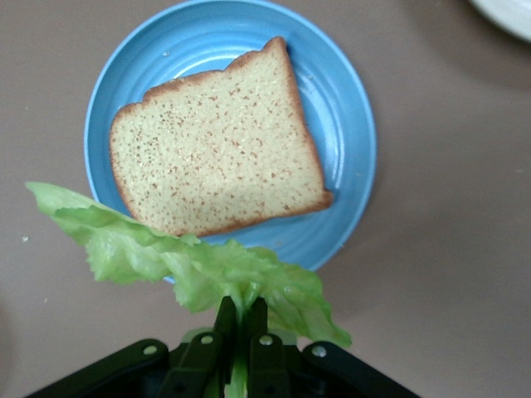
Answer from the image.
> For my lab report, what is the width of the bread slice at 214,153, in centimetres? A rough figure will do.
14 centimetres
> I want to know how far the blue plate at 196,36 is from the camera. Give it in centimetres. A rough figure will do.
About 22 centimetres from the camera.
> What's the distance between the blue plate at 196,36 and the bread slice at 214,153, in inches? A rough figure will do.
Around 3 inches.
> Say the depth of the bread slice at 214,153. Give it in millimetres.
I'd estimate 218 millimetres.
